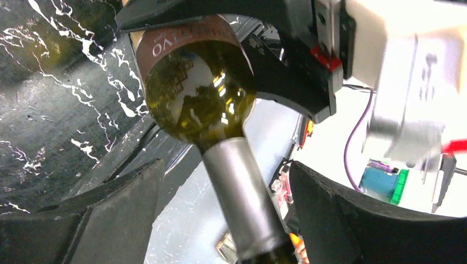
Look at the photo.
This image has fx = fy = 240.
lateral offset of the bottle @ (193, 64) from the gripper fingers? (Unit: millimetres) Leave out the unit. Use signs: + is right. -17
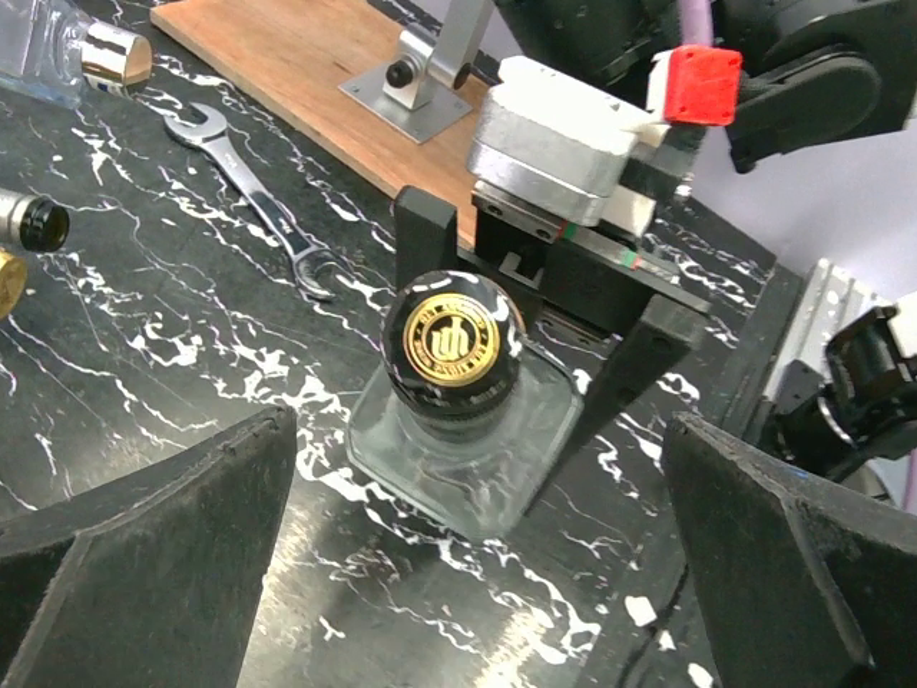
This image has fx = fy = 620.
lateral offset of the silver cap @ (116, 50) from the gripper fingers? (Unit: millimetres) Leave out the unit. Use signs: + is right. -189
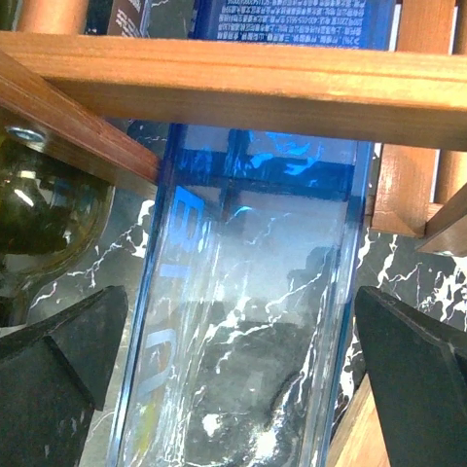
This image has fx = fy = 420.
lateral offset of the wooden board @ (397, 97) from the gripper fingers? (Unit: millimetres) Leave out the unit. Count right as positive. 26
